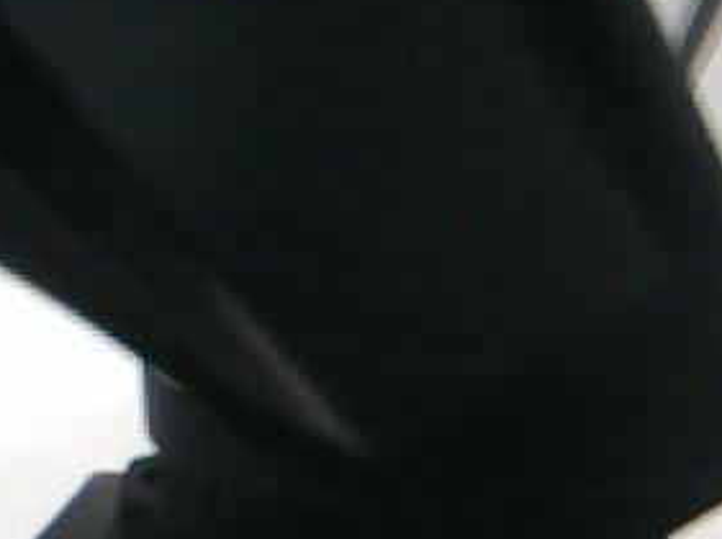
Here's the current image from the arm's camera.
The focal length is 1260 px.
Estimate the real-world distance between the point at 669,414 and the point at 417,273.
21 mm
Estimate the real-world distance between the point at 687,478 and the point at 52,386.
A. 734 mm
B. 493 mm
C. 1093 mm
B. 493 mm
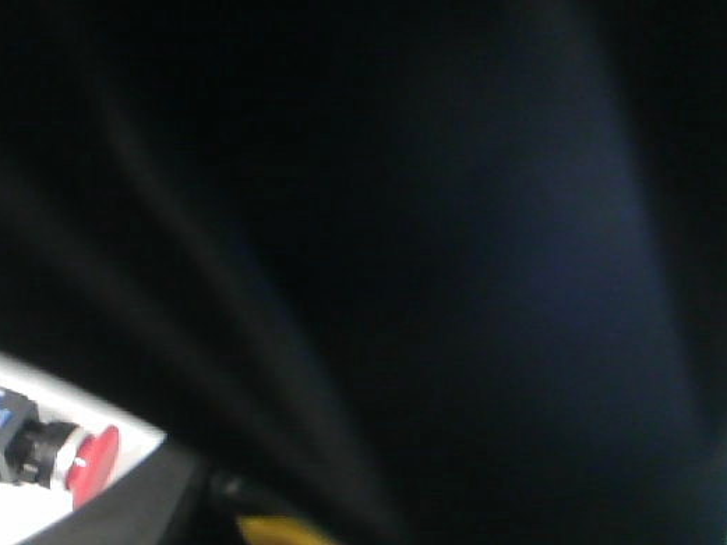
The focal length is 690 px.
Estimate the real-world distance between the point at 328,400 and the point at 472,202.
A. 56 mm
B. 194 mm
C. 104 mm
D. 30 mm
D. 30 mm
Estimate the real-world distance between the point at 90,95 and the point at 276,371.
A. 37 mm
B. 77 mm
A. 37 mm
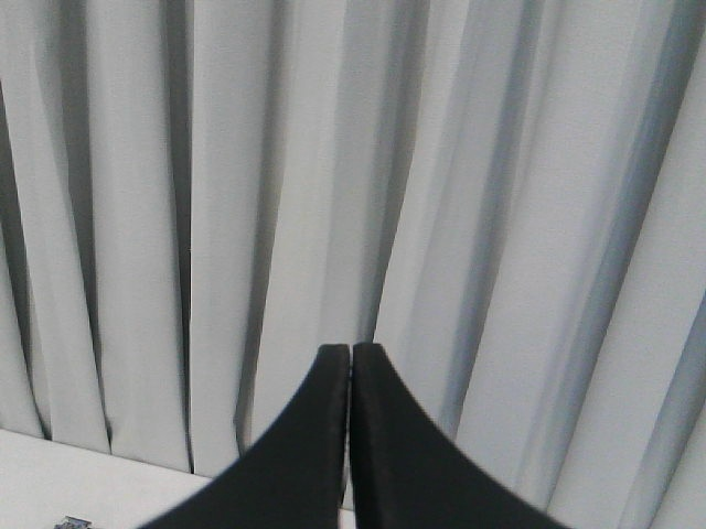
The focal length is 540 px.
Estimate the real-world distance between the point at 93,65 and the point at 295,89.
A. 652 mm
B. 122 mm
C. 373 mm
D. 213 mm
D. 213 mm
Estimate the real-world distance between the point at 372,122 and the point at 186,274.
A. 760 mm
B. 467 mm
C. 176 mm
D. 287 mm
D. 287 mm
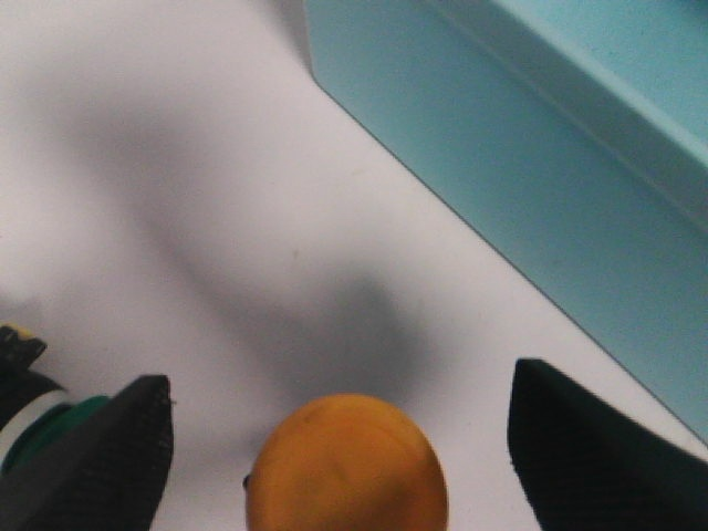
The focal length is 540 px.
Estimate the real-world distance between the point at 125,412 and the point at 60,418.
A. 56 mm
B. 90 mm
B. 90 mm
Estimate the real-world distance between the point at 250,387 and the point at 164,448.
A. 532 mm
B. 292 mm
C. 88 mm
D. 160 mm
C. 88 mm
